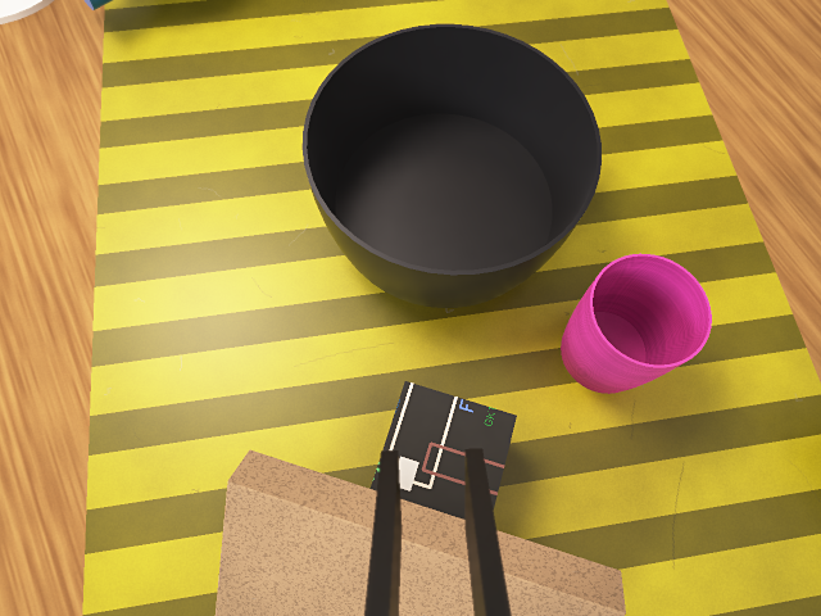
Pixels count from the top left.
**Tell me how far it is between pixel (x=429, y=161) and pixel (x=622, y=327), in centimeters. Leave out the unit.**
12.6

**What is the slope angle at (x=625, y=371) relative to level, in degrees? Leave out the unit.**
89

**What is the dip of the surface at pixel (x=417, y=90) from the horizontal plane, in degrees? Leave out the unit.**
80

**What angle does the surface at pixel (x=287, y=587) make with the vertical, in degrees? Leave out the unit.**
41

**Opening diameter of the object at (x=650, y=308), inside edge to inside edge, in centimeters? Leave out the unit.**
4.3

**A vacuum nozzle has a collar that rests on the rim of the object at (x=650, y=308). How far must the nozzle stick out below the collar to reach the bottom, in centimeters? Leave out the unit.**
5.4

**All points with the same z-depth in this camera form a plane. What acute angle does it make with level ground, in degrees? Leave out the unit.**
21

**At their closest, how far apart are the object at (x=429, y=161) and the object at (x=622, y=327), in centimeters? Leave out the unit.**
2.0

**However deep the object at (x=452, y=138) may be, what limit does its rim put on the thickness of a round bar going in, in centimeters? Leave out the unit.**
12.1

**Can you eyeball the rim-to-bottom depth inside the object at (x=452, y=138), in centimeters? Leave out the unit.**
5.1

